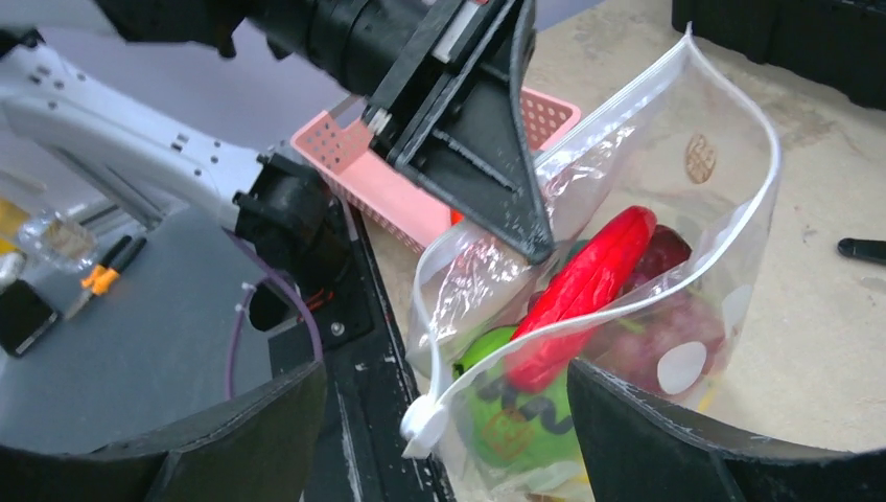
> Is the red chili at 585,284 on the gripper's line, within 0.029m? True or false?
False.
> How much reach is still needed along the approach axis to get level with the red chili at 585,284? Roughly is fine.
6cm.
